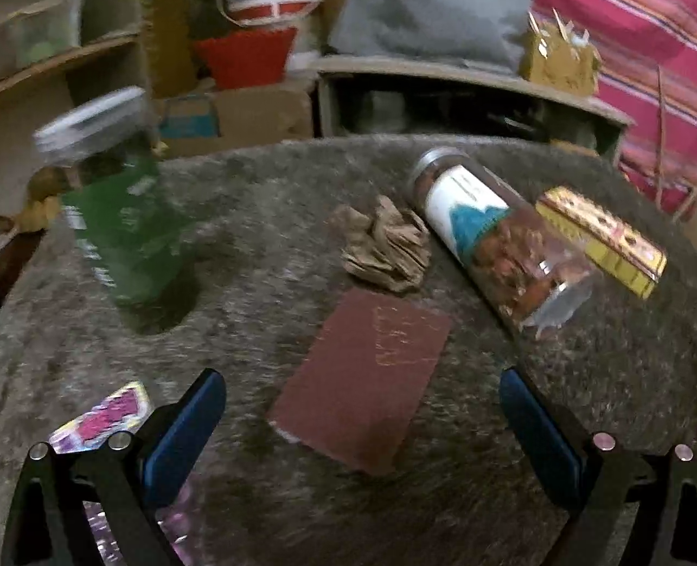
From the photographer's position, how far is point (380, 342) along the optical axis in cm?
15.2

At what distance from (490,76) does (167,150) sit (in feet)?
2.323

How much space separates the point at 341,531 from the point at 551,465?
8.1cm

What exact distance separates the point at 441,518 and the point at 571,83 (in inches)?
32.81

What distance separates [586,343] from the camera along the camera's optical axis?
0.155 m

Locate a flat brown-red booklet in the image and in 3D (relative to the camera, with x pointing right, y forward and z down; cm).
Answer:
[362,382], at (0.6, 13.9, 4.3)

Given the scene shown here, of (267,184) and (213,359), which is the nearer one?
(213,359)

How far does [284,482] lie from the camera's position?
11.7cm

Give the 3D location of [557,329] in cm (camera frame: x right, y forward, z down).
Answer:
(11.6, 16.0, 2.6)

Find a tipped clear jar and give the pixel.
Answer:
(497,242)

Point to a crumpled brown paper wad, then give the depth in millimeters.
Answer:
(386, 249), 177 millimeters

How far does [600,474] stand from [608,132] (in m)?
0.884

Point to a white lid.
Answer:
(91, 121)

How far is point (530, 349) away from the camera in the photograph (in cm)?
15.7

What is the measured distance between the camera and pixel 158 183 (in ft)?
0.465

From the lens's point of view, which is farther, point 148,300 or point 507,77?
point 507,77

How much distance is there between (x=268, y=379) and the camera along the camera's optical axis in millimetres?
153

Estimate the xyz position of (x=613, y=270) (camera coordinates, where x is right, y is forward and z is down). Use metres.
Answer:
(0.198, 0.193, -0.008)

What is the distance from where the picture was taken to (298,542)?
0.320 feet

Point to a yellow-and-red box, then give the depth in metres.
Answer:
(603, 242), 0.196 metres

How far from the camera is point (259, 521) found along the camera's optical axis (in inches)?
4.07

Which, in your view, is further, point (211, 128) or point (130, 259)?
point (211, 128)

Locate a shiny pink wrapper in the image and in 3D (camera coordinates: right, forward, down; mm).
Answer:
[103,419], at (-121, 122, 67)
